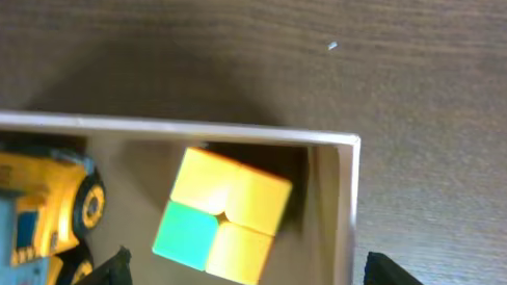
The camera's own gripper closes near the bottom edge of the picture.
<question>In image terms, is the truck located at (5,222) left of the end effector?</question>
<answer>yes</answer>
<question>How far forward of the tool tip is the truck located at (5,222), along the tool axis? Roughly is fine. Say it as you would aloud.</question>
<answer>four centimetres</answer>
